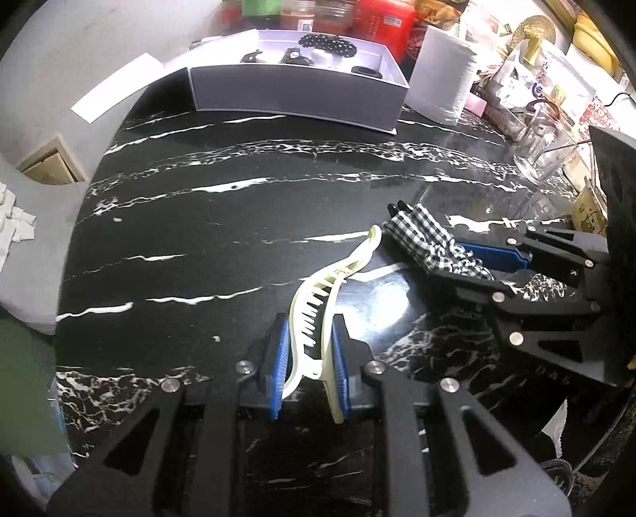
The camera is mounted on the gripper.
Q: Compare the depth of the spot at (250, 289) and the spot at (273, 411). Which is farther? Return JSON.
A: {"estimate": "spot at (250, 289)"}
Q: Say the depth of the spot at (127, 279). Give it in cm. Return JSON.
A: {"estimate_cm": 13.1}
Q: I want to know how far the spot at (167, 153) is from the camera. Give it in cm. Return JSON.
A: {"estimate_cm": 18.8}
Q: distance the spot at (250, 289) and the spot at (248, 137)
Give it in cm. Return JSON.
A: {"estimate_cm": 14.7}
